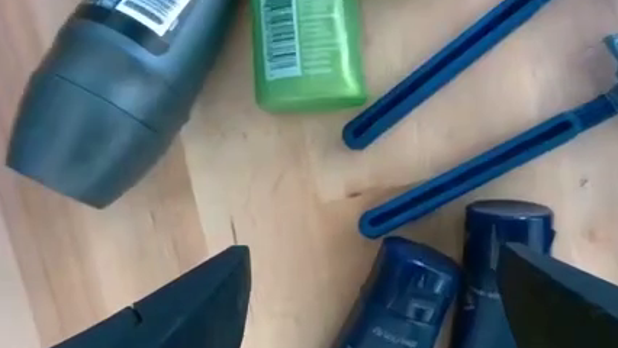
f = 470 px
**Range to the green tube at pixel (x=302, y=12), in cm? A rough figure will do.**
Approximately 15 cm.

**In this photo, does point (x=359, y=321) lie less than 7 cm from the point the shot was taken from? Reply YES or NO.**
NO.

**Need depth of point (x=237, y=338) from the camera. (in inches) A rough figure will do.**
Approximately 4 in.

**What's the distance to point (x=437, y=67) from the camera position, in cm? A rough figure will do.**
Approximately 17 cm.

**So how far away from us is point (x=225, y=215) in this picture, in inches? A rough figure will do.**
Approximately 7 in.

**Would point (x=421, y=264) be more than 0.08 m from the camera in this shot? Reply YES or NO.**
YES.

